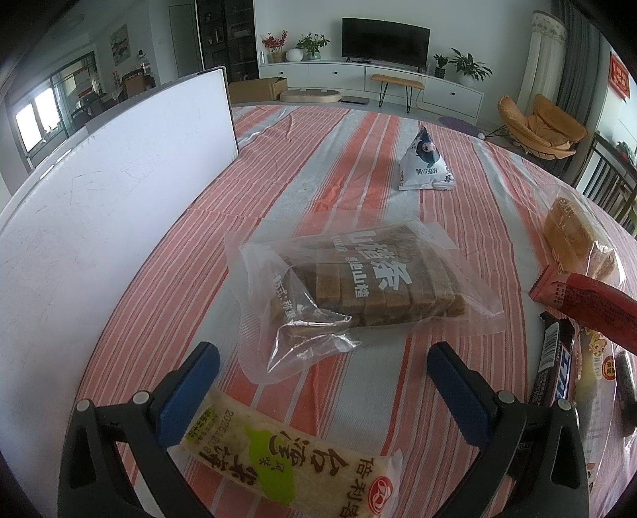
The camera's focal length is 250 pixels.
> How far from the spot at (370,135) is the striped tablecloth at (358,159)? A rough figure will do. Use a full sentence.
Measured point to point, the striped tablecloth at (358,159) and the spot at (370,135) are 7 centimetres apart.
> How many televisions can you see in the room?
There is one television.
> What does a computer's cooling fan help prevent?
Overheating
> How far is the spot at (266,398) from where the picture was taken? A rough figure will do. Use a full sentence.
Relative to the camera, the spot at (266,398) sits at a depth of 10 centimetres.
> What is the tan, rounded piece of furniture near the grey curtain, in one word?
Chair
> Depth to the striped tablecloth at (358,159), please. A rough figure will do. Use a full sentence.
The camera is separated from the striped tablecloth at (358,159) by 22 centimetres.
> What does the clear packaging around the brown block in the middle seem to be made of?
Transparent plastic
